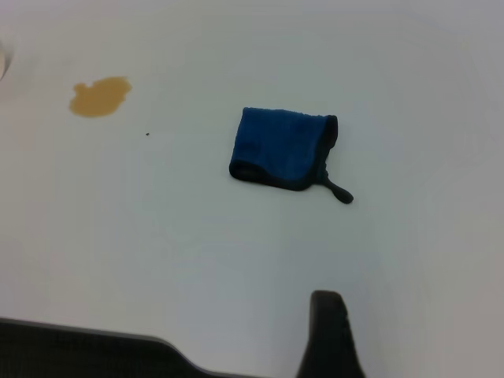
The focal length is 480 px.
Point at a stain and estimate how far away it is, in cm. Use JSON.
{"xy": [98, 100], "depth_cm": 61.4}
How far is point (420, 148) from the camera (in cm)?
57.6
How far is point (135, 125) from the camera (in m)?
0.593
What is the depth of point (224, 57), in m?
0.657
